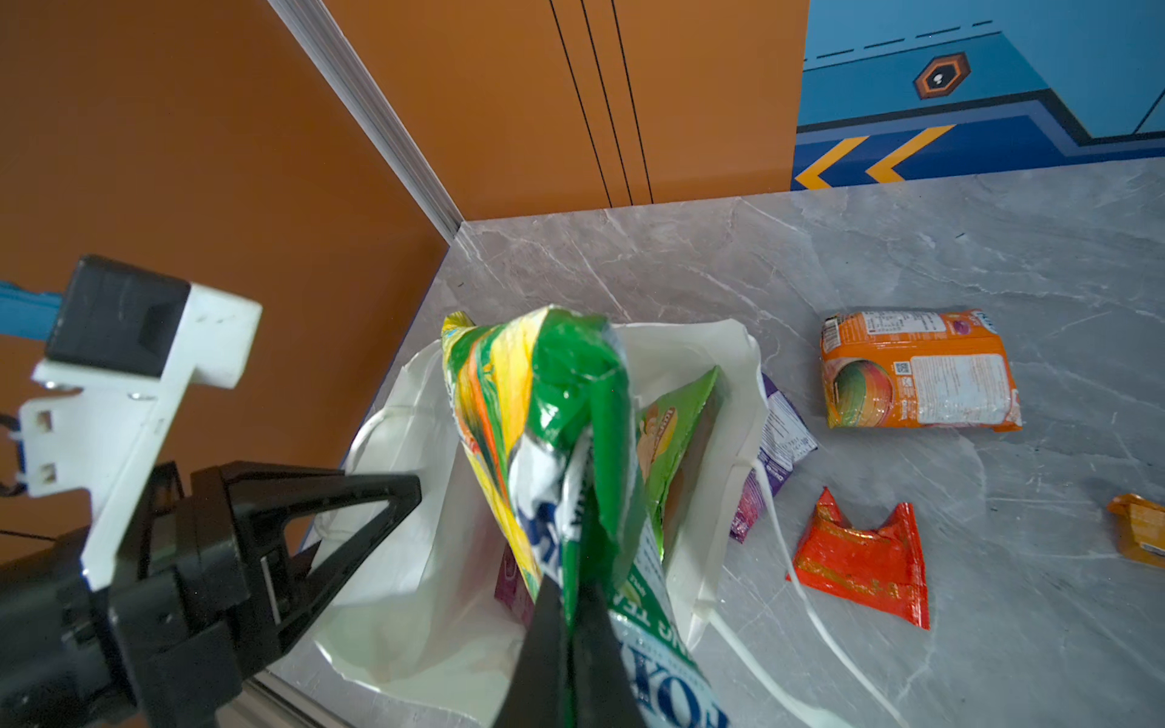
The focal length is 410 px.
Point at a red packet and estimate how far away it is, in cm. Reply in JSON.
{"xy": [863, 562], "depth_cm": 32.2}
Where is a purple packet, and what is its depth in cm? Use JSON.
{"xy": [778, 441], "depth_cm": 38.6}
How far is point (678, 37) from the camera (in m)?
0.484
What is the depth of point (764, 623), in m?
0.351
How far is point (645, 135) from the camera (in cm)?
59.4
